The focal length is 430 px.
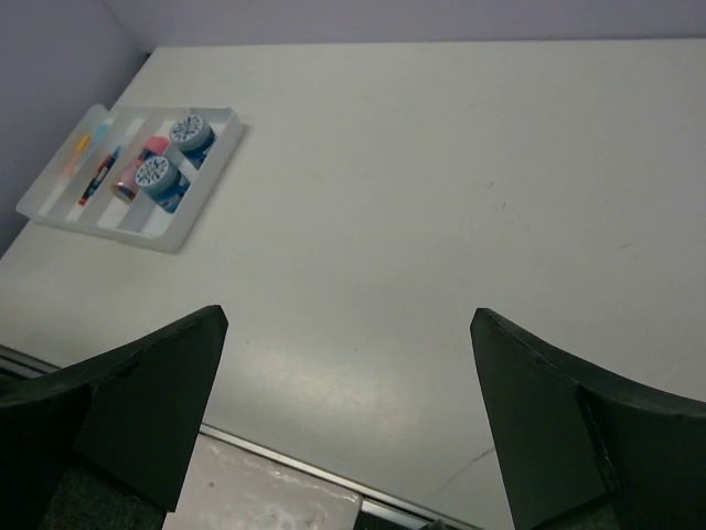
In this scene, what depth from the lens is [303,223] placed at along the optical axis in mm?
633

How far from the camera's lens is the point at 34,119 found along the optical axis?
826 millimetres

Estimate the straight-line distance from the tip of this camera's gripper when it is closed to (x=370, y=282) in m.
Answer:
0.41

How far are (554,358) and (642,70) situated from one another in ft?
2.28

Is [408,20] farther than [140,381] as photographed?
Yes

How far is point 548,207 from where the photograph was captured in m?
0.55

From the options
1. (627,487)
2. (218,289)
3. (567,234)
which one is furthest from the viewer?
(218,289)

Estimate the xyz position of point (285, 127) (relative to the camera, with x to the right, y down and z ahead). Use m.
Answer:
(-0.133, -0.231, 0.743)

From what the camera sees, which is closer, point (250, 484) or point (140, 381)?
point (140, 381)

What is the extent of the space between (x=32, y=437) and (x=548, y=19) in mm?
797

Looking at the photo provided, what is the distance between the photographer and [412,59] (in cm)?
74.6

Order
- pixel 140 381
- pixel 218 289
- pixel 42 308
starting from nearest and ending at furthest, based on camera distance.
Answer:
pixel 140 381, pixel 218 289, pixel 42 308

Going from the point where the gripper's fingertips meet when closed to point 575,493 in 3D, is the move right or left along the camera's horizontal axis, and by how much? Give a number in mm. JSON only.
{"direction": "right", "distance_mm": 44}

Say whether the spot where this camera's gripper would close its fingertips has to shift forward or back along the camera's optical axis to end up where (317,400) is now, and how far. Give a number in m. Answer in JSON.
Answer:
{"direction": "forward", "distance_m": 0.356}

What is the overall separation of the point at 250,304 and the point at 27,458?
0.54 meters

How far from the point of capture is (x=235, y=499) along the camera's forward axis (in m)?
0.47

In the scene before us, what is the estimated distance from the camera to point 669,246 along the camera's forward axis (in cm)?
48.5

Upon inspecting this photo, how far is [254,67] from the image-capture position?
84.9 cm

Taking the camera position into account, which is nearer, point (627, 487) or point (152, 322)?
point (627, 487)

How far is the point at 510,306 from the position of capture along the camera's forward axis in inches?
19.65

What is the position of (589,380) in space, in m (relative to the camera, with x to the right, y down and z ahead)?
(0.044, 0.023, 0.083)

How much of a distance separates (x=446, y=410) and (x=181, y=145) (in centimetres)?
55.9

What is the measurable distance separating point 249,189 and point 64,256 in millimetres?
346

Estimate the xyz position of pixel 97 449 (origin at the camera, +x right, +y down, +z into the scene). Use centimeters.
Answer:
(-5.0, 3.5, 8.0)

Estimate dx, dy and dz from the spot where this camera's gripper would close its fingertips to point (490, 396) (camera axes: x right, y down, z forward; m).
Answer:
(0.044, 0.021, -0.020)

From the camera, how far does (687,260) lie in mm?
473

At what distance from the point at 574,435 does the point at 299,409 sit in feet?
1.52
